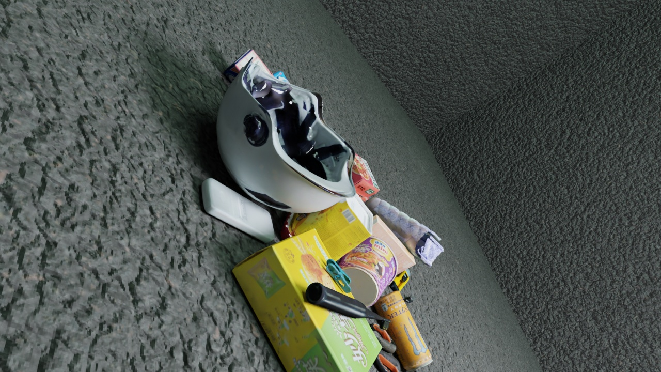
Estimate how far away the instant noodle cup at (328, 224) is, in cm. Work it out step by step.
Opposite edges: (283, 237), (371, 212)
True size across the view ≈ 15.3 cm
Size in pixels = √((371 - 283)² + (237 - 212)²) = 91 px
Focal length ≈ 470 px
Depth = focal length × true size / size in pixels = 470 × 15.3 / 91 = 79.0 cm
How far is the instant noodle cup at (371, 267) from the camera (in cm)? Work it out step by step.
Opposite edges: (351, 291), (396, 259)
True size across the view ≈ 9.8 cm
Size in pixels = √((396 - 351)² + (291 - 259)²) = 55 px
Depth = focal length × true size / size in pixels = 470 × 9.8 / 55 = 83.7 cm
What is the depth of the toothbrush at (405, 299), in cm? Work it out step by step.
Opposite edges: (380, 298), (414, 298)
True size across the view ≈ 7.6 cm
Size in pixels = 414 - 380 = 34 px
Depth = focal length × true size / size in pixels = 470 × 7.6 / 34 = 105.1 cm
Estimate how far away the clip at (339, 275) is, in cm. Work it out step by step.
Opposite edges: (326, 260), (351, 290)
True size across the view ≈ 5.5 cm
Size in pixels = √((351 - 326)² + (290 - 260)²) = 39 px
Depth = focal length × true size / size in pixels = 470 × 5.5 / 39 = 66.3 cm
